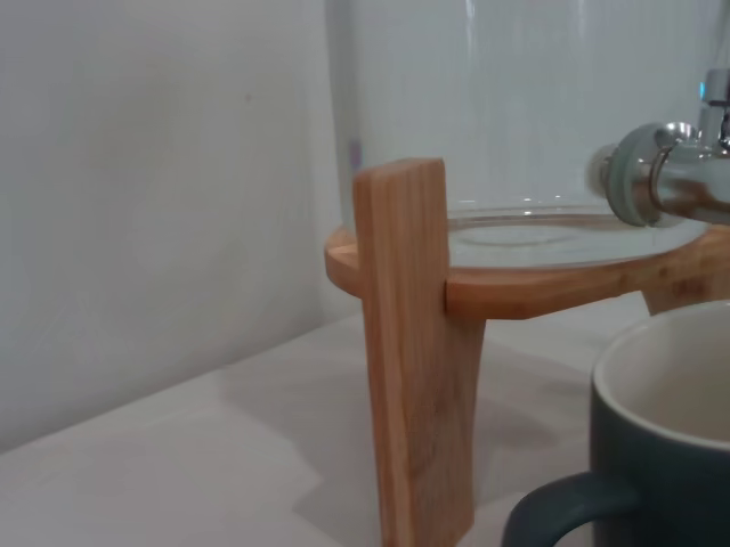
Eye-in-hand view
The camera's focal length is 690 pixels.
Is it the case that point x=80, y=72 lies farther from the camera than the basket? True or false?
no basket in view
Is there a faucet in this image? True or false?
true
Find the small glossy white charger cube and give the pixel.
small glossy white charger cube not found
